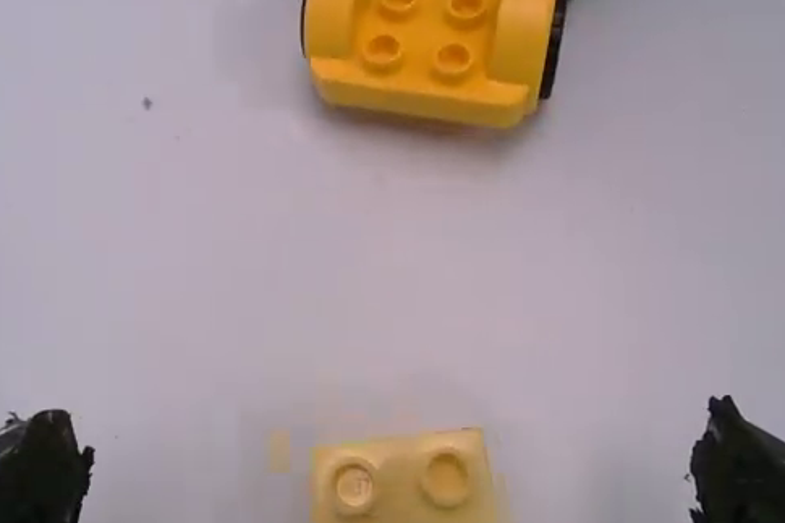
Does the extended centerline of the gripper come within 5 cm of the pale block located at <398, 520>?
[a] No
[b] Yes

[b] Yes

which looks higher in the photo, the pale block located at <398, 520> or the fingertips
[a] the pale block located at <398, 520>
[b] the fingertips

[b] the fingertips

